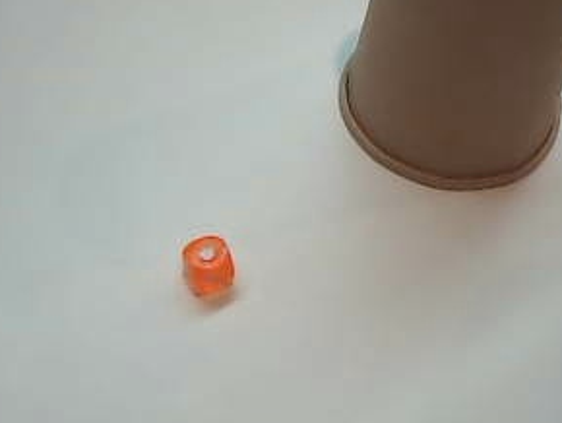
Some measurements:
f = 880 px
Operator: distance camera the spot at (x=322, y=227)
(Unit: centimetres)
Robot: approx. 25.7 cm
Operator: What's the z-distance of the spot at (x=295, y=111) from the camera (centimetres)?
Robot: approx. 28.3 cm
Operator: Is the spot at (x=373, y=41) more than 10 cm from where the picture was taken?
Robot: yep
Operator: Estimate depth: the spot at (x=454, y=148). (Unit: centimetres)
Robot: approx. 25.7 cm
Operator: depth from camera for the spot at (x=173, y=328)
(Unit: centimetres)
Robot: approx. 23.7 cm
